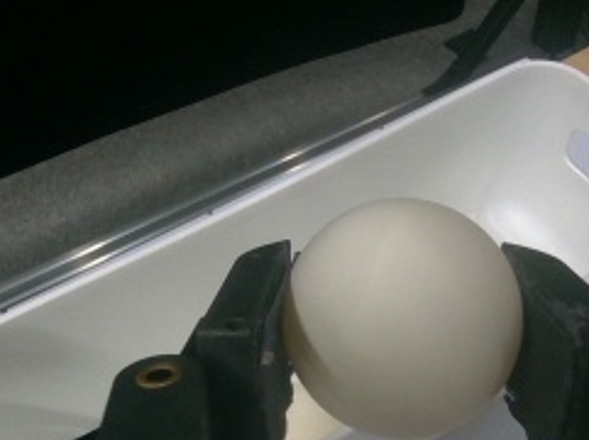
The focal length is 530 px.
Before I pick it up, is the cream-white ball wider than 2 centimetres?
Yep
From the camera, how far is the cream-white ball (cm)?
Approximately 8.3 centimetres
